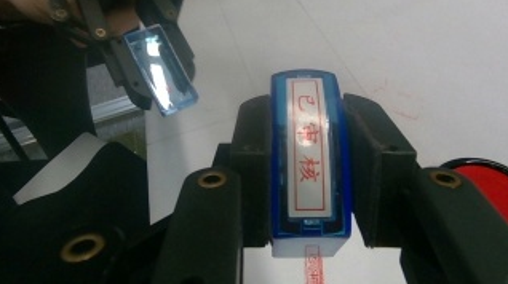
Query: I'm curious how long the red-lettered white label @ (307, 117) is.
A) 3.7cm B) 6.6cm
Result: A
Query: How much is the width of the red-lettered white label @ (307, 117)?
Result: 1.0cm
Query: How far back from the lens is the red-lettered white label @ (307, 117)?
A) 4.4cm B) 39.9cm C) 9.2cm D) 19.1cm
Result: C
